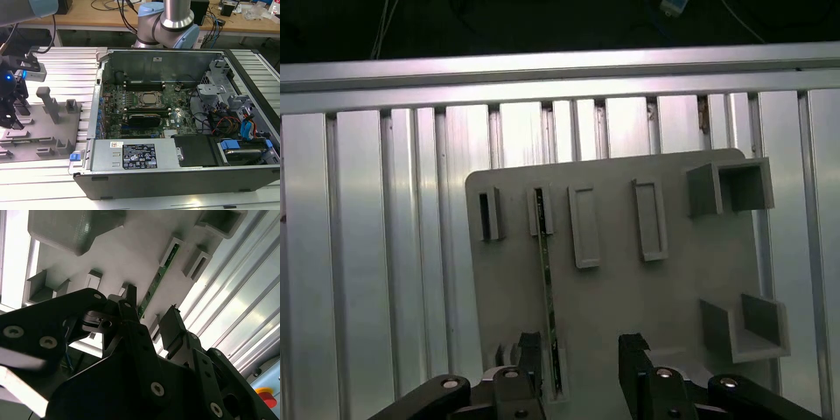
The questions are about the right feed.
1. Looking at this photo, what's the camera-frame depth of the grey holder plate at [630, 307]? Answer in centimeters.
25.0cm
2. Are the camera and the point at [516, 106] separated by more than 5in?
yes
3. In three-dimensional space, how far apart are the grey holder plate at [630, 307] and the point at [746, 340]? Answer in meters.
0.079m
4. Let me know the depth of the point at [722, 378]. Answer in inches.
4.1in
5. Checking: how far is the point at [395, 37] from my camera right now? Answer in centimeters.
108.8cm
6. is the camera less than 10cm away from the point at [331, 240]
no
